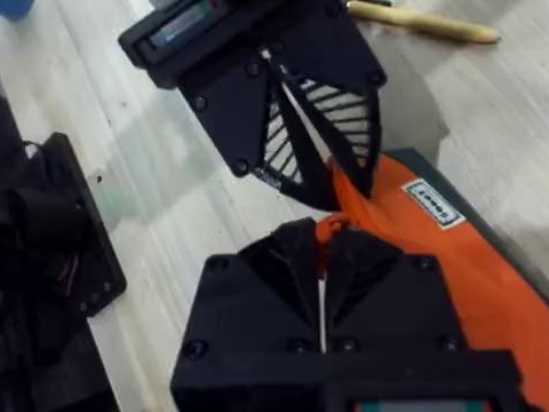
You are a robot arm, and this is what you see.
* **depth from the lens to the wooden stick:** 0.295 meters
